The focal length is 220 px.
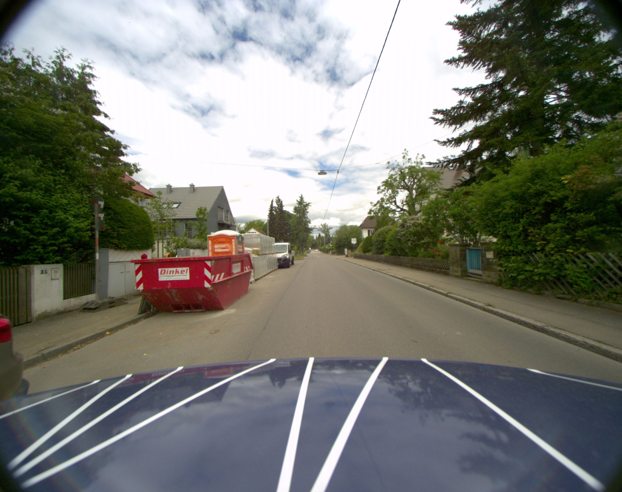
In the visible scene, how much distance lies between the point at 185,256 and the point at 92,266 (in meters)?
4.59

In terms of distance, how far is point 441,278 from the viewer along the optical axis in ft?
32.0

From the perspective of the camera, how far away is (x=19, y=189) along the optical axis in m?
4.41

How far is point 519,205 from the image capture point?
5939 mm

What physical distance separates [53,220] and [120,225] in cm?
182

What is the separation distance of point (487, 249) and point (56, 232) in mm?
11835

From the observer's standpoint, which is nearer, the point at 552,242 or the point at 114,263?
the point at 552,242

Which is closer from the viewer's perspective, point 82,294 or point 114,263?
point 82,294

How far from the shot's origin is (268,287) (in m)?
9.46

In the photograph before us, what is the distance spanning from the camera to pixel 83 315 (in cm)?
534

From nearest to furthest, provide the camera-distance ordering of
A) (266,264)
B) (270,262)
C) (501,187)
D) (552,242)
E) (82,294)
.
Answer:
(552,242)
(82,294)
(501,187)
(266,264)
(270,262)

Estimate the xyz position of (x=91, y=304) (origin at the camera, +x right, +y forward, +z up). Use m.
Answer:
(-5.91, 5.86, -1.49)

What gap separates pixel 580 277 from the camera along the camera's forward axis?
4.79 meters

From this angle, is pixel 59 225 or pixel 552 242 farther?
pixel 552 242

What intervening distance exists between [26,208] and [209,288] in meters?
3.87

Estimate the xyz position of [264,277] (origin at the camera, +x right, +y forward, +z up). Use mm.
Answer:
(-2788, 12645, -1660)

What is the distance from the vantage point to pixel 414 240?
1340 cm

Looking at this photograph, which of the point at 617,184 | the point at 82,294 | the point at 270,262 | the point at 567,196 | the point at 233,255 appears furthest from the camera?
the point at 270,262

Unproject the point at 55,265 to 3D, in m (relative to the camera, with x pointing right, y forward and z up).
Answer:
(-5.78, 4.92, -0.37)

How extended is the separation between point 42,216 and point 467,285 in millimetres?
12013

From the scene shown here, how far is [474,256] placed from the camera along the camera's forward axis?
8319 mm

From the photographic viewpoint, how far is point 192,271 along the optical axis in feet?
15.9

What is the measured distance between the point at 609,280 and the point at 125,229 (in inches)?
476
